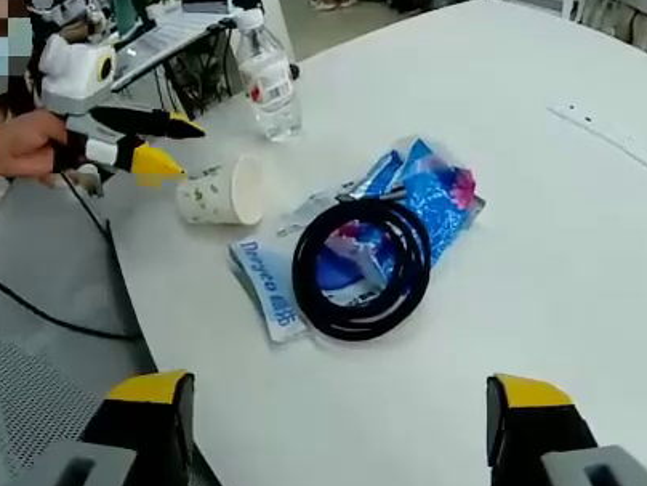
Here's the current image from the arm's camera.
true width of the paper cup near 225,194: 5.6 centimeters
